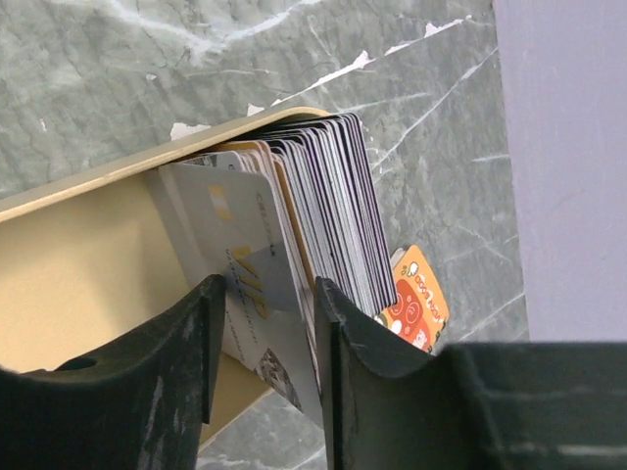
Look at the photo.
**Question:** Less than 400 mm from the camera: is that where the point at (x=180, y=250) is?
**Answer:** Yes

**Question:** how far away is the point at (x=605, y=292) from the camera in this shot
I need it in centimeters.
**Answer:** Its depth is about 39.9 cm.

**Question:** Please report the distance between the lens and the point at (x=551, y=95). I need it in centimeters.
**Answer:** It's roughly 34.8 cm from the lens.

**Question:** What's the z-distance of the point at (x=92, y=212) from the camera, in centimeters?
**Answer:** The camera is 15.3 cm from the point at (x=92, y=212).

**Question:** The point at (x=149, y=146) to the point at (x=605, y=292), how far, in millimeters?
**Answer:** Close to 412 mm.

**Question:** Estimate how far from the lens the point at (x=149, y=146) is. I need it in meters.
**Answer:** It's roughly 0.167 m from the lens.

